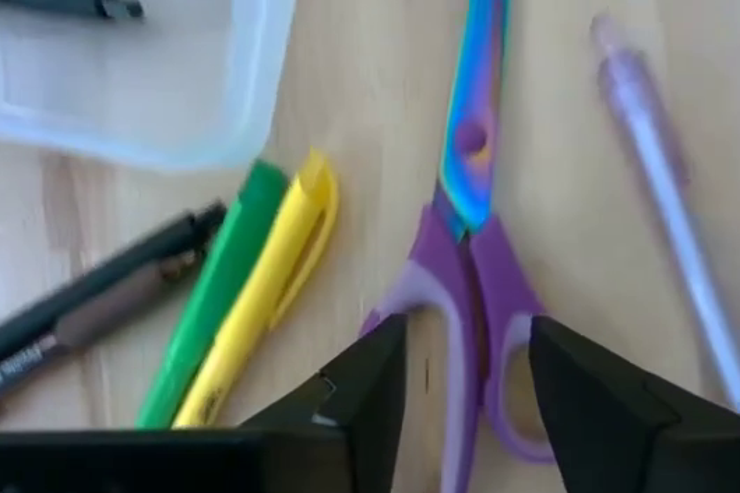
To get the green pen seen at (215, 302) to the horizontal middle of the wrist-camera image, which way does it need to be moved sideways?

right

In this wrist camera shot, should the dark pencil seen at (90, 314) be moved to the right or to the left to line up with the gripper?

right

In comparison with the yellow pen seen at (264, 285), is the purple-handled scissors seen at (467, 266) positioned left or right in the photo?

right

